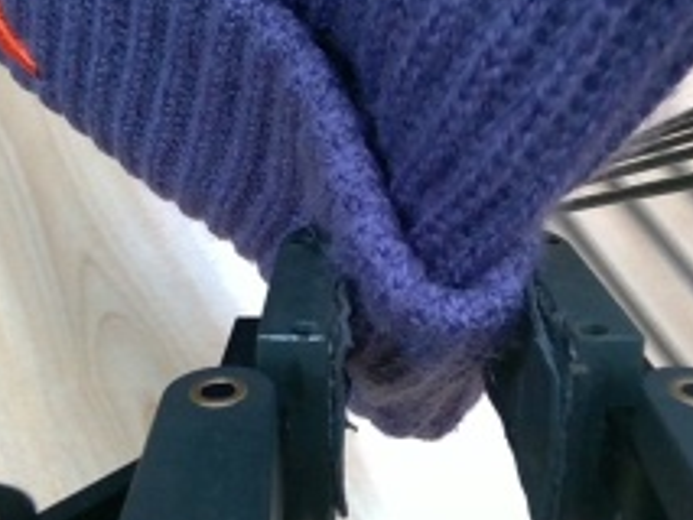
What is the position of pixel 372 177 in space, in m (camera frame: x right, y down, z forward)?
(0.003, -0.009, 0.080)

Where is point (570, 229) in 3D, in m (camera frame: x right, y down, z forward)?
(0.098, -0.014, 0.306)

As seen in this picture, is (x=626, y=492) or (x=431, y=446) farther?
(x=431, y=446)

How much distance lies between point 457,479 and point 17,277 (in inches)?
7.65

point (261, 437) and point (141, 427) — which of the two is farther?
point (141, 427)

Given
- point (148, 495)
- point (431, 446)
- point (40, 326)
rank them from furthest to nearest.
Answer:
point (40, 326)
point (431, 446)
point (148, 495)

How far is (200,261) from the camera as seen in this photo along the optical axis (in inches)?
11.76

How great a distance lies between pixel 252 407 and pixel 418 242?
0.027 meters

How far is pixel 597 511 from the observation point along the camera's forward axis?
7.3cm

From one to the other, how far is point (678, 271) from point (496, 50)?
26.5cm

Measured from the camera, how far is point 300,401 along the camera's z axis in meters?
0.069

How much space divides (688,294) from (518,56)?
262 millimetres

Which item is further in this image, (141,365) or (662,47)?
(141,365)

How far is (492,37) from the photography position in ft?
0.210

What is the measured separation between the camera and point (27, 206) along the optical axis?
31.2 centimetres

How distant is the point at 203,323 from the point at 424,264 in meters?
0.220

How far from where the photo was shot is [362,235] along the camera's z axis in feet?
0.257

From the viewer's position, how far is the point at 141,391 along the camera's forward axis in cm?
27.3

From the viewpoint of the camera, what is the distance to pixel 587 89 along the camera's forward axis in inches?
2.48

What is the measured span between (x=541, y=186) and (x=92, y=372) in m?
0.244

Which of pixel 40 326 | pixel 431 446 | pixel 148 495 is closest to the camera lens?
pixel 148 495

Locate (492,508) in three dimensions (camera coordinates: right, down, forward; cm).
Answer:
(5.2, 8.8, 25.3)

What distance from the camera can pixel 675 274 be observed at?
295 millimetres
